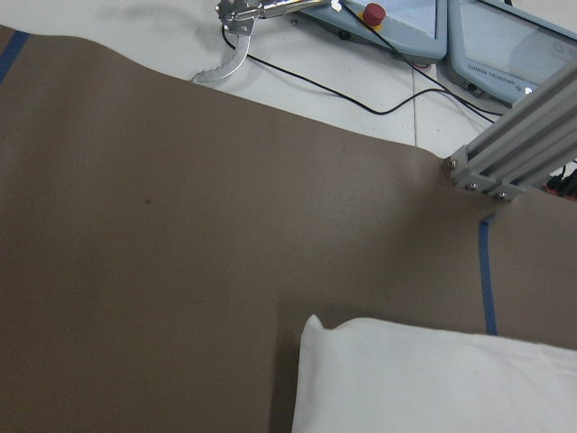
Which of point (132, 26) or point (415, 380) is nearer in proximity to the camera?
point (415, 380)

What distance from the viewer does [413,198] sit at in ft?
1.185

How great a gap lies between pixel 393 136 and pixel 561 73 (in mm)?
257

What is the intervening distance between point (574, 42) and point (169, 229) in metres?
0.814

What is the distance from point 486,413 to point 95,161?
0.325 metres

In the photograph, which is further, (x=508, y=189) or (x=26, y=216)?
(x=508, y=189)

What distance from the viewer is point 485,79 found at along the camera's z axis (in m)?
0.614

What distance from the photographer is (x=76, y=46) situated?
0.318 m

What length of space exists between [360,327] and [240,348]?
0.080 m

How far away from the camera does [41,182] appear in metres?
0.267

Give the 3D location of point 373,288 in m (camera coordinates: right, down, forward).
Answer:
(0.063, 0.052, 0.312)

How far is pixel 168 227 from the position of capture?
281 mm

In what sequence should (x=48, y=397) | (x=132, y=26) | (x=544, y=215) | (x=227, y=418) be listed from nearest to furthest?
(x=48, y=397) < (x=227, y=418) < (x=544, y=215) < (x=132, y=26)

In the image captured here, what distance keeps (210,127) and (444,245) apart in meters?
0.214

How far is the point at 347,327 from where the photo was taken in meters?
0.277

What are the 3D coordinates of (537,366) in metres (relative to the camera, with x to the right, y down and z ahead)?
(0.193, 0.114, 0.324)

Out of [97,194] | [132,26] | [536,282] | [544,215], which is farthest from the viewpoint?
[132,26]

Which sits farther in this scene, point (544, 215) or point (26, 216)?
point (544, 215)

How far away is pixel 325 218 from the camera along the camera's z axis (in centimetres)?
32.3

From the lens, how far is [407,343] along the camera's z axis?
0.964 feet

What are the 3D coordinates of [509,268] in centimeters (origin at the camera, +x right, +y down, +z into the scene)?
(19.2, 4.3, 36.4)

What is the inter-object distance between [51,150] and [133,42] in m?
0.246

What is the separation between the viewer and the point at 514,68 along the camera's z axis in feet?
2.143
